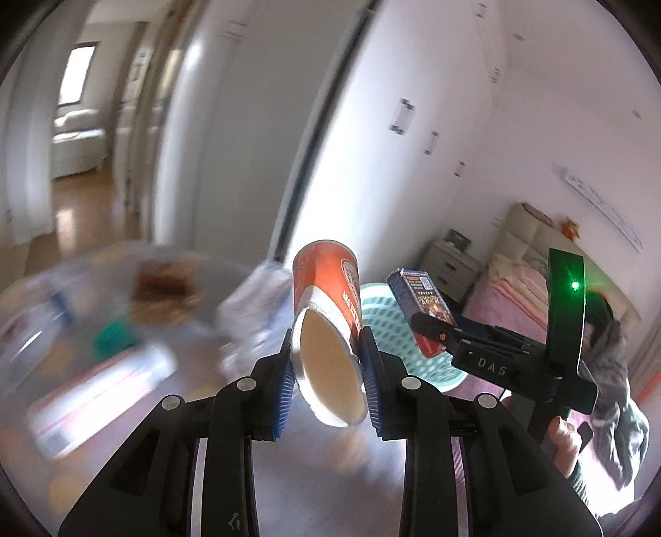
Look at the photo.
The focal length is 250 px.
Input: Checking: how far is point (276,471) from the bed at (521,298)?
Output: About 172.0 centimeters.
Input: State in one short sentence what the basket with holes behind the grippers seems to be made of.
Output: The basket seems to be made of plastic.
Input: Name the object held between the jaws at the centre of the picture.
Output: An orange and white paper cup
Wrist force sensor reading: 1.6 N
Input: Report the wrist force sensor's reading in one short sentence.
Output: The wrist force sensor reads 1.6 N.
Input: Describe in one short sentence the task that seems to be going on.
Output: A gripper is picking up or moving an item over a cluttered table while a second gripper handles a small box.
